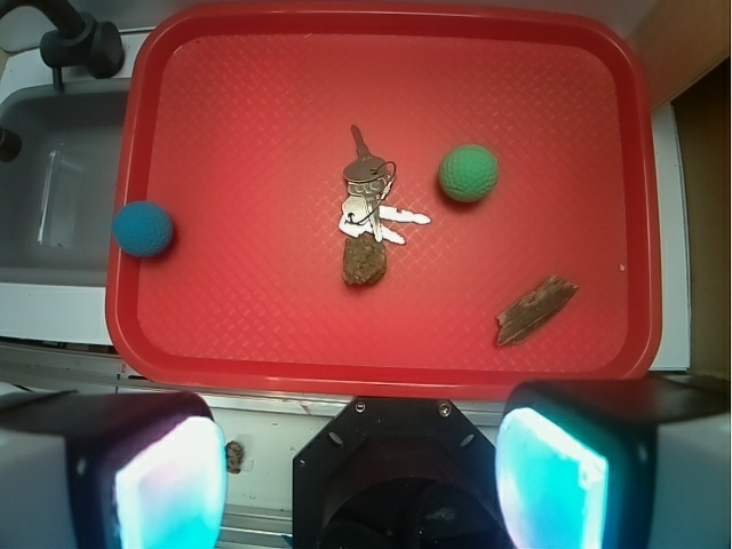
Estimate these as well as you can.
Prompt: How far away from the viewer does the keys @ <373, 201> sit? Report lengths in cm. A rough figure will do. Don't use digits.
Response: thirty centimetres

Prompt: Please tell me the depth of the spot at <262, 42> as seen from the camera. Report lengths in cm. A rough figure will do. Don't use digits.
Response: thirty-two centimetres

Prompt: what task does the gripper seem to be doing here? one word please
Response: sorting

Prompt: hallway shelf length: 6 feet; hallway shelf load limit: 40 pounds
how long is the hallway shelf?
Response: 6 feet

Prompt: Does the brown-grey rock @ <363, 260> lie farther from the camera than the spot at <52, 144>? Reply YES or NO.
Response: NO

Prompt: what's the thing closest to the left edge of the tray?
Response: a blue textured ball

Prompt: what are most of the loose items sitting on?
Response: they're on a red plastic tray next to a small sink.

Prompt: Say the depth of the spot at <78, 348>. Report lengths in cm. A rough figure will do. Don't use digits.
Response: thirty-two centimetres

